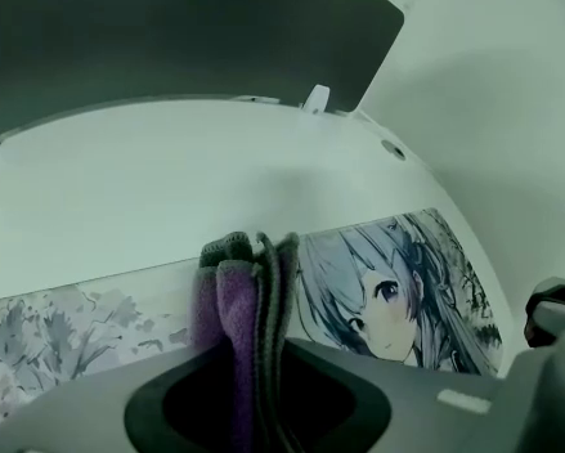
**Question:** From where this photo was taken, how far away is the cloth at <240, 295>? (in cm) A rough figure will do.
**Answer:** 9cm

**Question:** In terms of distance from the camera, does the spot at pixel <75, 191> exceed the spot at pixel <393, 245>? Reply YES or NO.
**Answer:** NO

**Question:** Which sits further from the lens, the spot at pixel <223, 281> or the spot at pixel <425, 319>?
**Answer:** the spot at pixel <425, 319>

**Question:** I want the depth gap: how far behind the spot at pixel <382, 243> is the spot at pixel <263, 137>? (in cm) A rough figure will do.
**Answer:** 4cm

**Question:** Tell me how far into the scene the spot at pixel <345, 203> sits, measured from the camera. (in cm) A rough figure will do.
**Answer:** 23cm

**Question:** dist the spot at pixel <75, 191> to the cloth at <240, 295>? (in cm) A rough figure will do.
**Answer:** 19cm

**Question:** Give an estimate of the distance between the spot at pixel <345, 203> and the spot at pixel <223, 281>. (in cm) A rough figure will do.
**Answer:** 18cm

